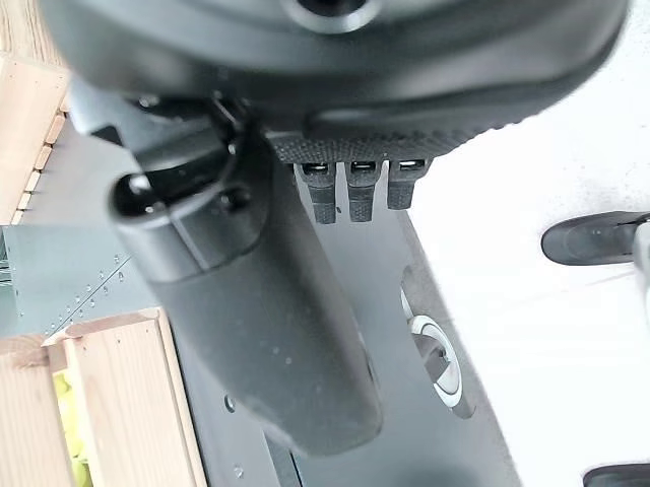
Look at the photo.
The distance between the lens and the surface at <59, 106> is 0.360 m.
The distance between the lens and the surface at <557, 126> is 0.446 m.
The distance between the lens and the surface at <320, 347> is 0.077 m.
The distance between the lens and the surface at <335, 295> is 0.081 m.
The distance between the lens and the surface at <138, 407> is 0.235 m.
